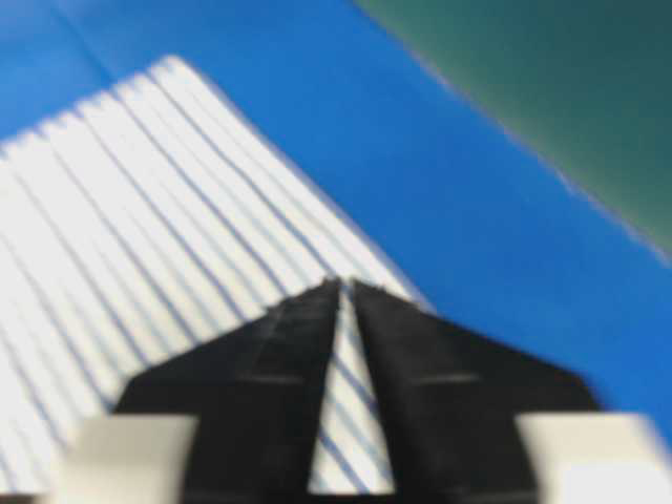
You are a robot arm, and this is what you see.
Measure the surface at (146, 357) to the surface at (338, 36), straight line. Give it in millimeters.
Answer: 264
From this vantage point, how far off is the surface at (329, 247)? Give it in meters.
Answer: 0.387
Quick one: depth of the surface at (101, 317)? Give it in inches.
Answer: 14.4
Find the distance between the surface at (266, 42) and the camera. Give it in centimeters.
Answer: 48.3
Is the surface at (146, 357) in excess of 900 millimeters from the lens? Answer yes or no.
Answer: no
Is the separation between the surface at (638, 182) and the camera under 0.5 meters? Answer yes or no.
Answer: yes
